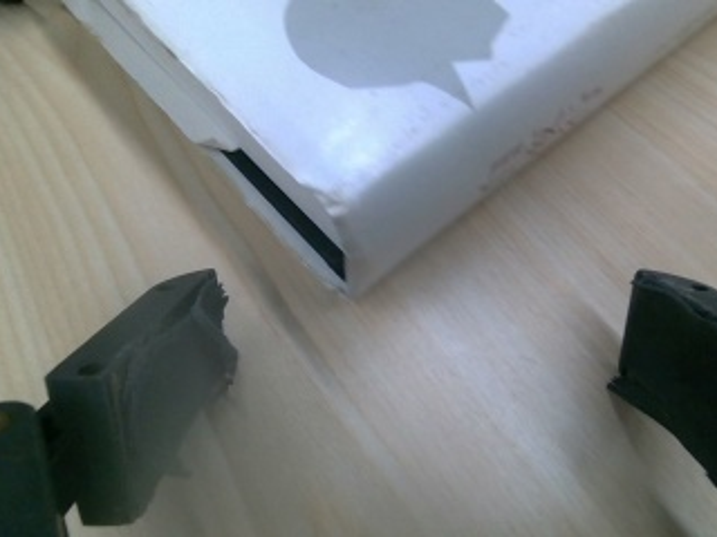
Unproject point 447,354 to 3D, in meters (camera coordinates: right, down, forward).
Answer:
(0.019, 0.018, 0.101)

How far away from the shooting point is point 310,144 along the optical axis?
7.1 cm

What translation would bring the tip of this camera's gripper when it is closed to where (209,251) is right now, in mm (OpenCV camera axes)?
(-48, -10, 4)

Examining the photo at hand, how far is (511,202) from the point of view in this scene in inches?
4.67

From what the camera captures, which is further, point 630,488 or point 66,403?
point 630,488

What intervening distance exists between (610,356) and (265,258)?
78 mm

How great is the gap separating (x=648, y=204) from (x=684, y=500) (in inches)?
2.63

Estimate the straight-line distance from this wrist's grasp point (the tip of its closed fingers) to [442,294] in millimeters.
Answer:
7

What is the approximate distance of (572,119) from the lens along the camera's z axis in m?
0.121

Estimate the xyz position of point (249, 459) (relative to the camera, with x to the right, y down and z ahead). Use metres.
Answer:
(-0.020, 0.036, 0.093)

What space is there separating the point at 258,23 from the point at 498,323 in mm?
74

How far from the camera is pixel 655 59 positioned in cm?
13.5

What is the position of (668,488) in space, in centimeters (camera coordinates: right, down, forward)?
(5.7, 4.1, 8.6)

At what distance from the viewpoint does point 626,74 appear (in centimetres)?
12.0

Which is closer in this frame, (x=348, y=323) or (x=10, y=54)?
(x=348, y=323)

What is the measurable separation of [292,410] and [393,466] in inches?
0.88

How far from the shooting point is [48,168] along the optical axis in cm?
13.1

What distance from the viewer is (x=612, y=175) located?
0.121m

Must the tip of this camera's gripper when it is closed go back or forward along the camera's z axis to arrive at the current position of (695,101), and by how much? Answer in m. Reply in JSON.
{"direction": "forward", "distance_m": 0.021}

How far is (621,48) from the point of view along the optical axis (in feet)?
0.326

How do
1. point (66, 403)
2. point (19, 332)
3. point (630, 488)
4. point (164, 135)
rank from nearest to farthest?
point (66, 403) < point (630, 488) < point (19, 332) < point (164, 135)

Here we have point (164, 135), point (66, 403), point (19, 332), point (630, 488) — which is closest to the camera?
point (66, 403)

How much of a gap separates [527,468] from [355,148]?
0.217 ft

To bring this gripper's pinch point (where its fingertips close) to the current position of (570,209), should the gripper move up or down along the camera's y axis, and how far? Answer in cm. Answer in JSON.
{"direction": "up", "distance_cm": 2.1}

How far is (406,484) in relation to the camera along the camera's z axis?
3.52 inches

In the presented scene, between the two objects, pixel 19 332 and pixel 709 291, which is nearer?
pixel 709 291
